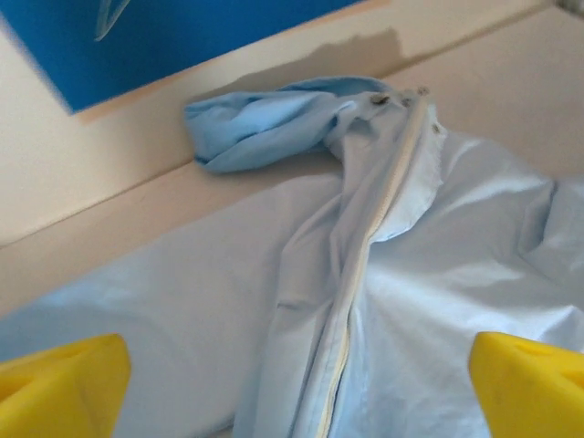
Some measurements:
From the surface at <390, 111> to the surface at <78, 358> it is 39.3 centimetres.
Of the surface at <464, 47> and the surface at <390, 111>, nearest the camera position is the surface at <390, 111>.
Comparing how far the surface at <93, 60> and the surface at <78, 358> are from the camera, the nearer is the surface at <78, 358>.
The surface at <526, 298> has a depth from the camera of 31.1 centimetres.
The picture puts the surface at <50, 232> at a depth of 44.4 centimetres.
